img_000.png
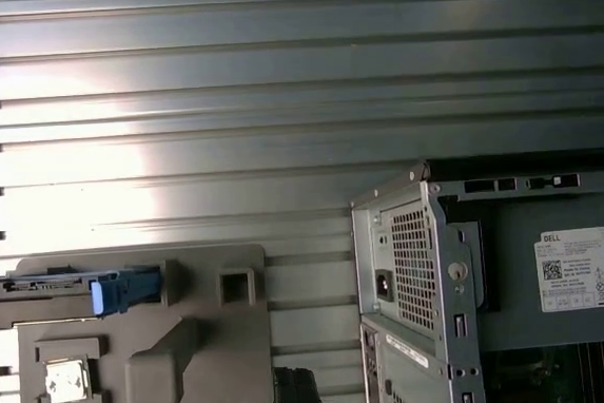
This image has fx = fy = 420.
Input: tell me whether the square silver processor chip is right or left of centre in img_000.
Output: Left
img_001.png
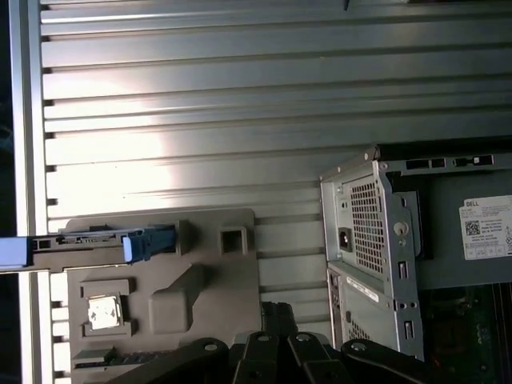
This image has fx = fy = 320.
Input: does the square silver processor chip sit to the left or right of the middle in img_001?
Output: Left
